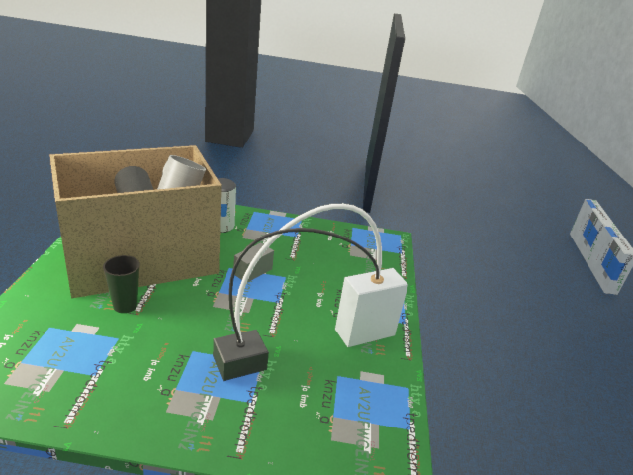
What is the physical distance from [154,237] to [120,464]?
43.7 centimetres

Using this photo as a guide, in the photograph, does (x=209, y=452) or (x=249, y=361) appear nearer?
(x=209, y=452)

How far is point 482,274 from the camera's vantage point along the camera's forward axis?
238.8 cm

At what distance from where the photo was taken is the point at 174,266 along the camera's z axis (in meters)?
1.11

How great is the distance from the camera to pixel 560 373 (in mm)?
1902

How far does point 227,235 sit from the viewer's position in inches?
51.38

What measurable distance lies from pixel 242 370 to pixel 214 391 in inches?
2.33

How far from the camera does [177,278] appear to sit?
1127 millimetres

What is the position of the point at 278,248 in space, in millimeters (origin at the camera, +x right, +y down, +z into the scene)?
(-93, 28, 1280)

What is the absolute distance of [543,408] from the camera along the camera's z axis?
1.75 meters

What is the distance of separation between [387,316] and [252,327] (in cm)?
26.5

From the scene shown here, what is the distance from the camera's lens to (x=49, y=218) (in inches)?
92.65

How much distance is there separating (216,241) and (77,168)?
32.8cm

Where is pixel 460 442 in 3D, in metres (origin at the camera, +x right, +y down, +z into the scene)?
(0.437, 0.623, 1.593)

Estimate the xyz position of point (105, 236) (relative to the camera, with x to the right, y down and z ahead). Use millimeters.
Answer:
(-403, -3, 1002)

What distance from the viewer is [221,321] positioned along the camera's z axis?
1039 millimetres

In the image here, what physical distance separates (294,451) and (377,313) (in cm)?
30.5

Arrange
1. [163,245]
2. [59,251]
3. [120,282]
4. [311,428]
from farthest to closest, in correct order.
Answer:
[59,251] → [163,245] → [120,282] → [311,428]

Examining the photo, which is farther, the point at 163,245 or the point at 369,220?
the point at 163,245

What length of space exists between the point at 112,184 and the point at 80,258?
0.714 ft

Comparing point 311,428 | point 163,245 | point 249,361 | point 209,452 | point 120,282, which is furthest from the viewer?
point 163,245

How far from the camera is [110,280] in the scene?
97.5 cm
